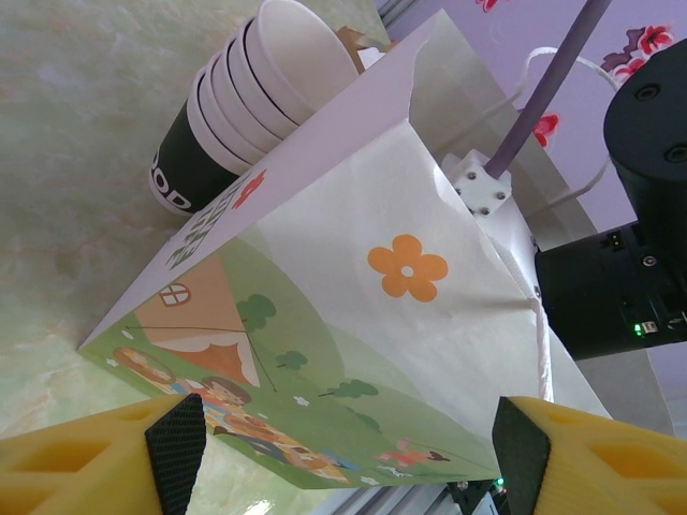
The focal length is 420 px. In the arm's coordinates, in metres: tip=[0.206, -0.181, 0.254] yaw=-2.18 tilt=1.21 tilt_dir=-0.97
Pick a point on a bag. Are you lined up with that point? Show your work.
Bag: pixel (408, 343)
Going straight down, the gripper lands at: (66, 462)
Error right in the image ~ 0.056 m
Error up in the image ~ 0.032 m
Image right, in the arm's axes = (cos(yaw), sin(yaw)) = (cos(-2.18), sin(-2.18)) = (-0.572, -0.820)
Image up, in the arm's axes = (-sin(yaw), cos(yaw)) = (0.820, -0.572)
Move = error right * image right + error up * image up = 0.056 * (-0.572, -0.820) + 0.032 * (0.820, -0.572) = (-0.006, -0.064) m
Target = tip + move = (0.206, -0.181) + (-0.006, -0.064) = (0.200, -0.245) m
Length of the move = sqrt((-0.006)**2 + (-0.064)**2) = 0.064 m
Lined up (within 0.02 m)? 0.064 >= 0.02, so no
